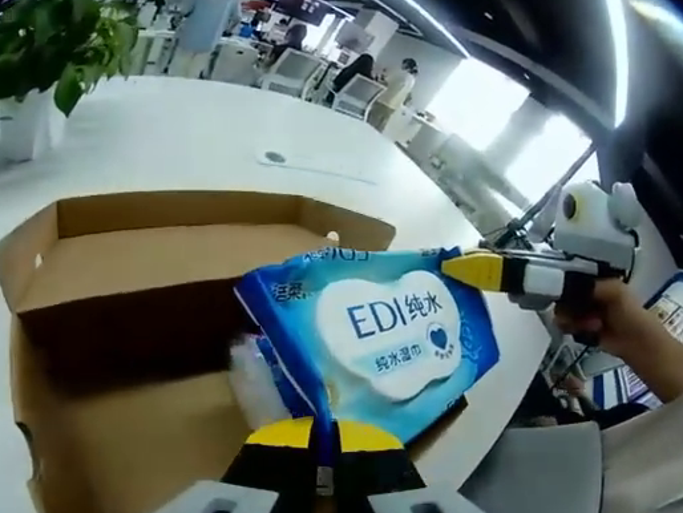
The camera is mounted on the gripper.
how far away is the point at (170, 217) from the camera in this shot
Options: 103mm | 161mm | 65mm | 254mm
Answer: 254mm
How far does the open brown cardboard shoe box at (154, 328) lie from the point of view of this shot?
Options: 87mm | 261mm | 451mm | 151mm
Answer: 151mm
Compared to the soft blue plastic wet-wipe pack at (374, 342), how much farther from the lens is the point at (324, 53)?
Options: 5461mm | 2731mm
Answer: 2731mm
The point at (463, 128) is how far from the camera?
Options: 2786mm | 4039mm
Answer: 4039mm
What's the distance to the point at (363, 269) from the camera position?
Options: 159mm | 345mm | 752mm | 73mm
Answer: 159mm
